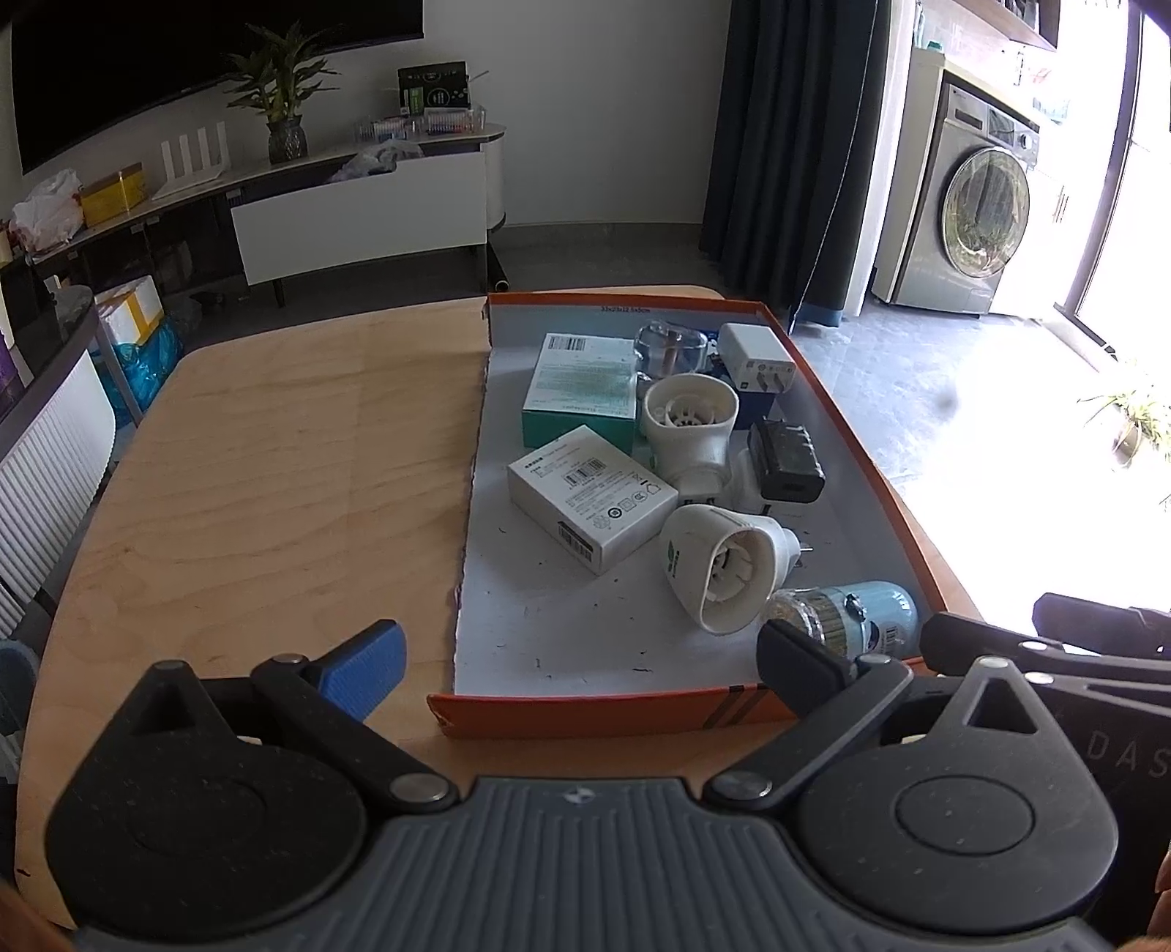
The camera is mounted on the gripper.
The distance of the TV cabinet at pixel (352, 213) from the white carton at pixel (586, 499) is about 1.090 metres.
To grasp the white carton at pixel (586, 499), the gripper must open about 0.078 metres.
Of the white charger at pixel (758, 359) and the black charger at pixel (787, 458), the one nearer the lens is the black charger.
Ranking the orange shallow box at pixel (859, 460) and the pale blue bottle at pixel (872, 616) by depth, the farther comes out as the orange shallow box.
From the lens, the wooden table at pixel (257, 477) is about 0.318 metres away.
